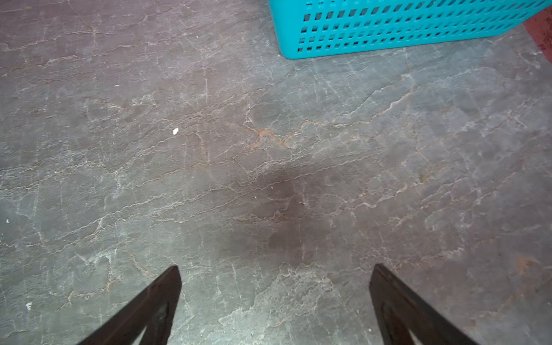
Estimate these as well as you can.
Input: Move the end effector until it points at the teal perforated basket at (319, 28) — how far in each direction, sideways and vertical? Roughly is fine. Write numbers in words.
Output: four centimetres right / twelve centimetres up
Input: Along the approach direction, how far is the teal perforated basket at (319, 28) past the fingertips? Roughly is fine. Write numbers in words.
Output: seventeen centimetres
